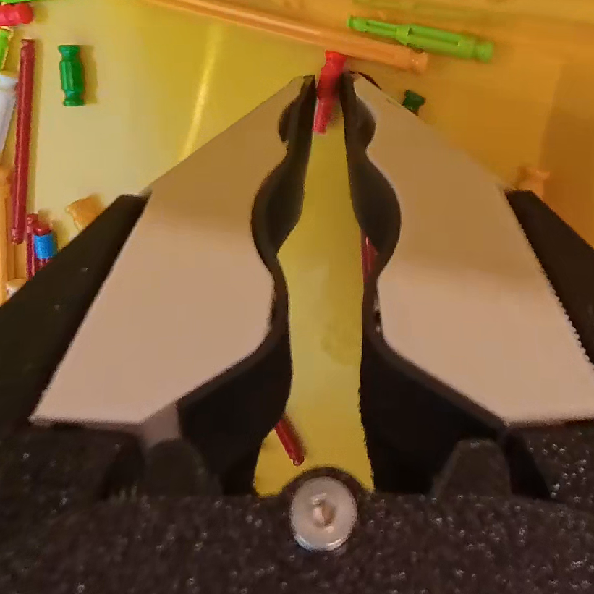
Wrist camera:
Measured in 3D, the distance from point [74, 219] to point [197, 531] is 13.8 centimeters.
The distance from the camera to point [451, 478] is 6.3 centimeters.
From where the picture was taken, point [74, 219] is about 17.7 centimeters away.
Measured from the camera, point [197, 531] is 5.9 centimeters away.
The camera is separated from point [406, 296] by 8.0 centimeters.
The camera is separated from point [227, 450] by 7.9 centimeters.
From the viewpoint of this photo, point [12, 433] is 7.0 centimeters away.
